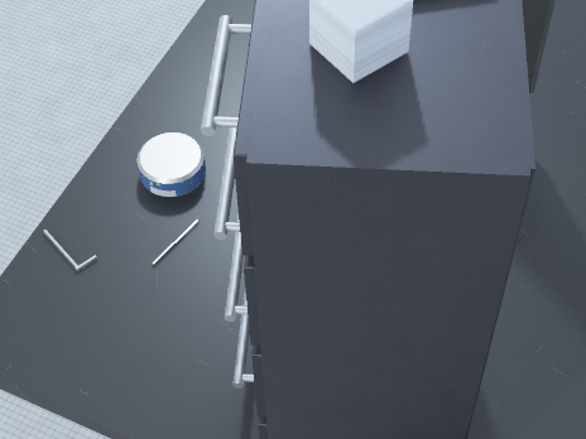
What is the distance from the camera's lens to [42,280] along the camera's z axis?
50.73 inches

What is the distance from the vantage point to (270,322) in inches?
33.10

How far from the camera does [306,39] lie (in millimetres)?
754

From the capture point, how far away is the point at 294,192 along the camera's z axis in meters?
0.71

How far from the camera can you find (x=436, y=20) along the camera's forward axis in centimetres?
76.3

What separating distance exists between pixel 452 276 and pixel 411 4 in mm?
197

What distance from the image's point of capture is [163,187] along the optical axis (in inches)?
52.82

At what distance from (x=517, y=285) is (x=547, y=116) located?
0.906 feet

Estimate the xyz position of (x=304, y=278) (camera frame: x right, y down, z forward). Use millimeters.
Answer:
(9, 43, 787)

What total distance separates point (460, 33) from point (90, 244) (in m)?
0.69

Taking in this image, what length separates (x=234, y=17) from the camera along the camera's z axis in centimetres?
155.9

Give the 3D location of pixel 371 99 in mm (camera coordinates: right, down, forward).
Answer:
(53, -80, 719)

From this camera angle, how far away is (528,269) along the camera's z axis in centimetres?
128.8

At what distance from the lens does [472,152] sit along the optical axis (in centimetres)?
68.9

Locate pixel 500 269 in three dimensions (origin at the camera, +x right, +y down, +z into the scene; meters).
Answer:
(0.145, 0.035, 0.760)
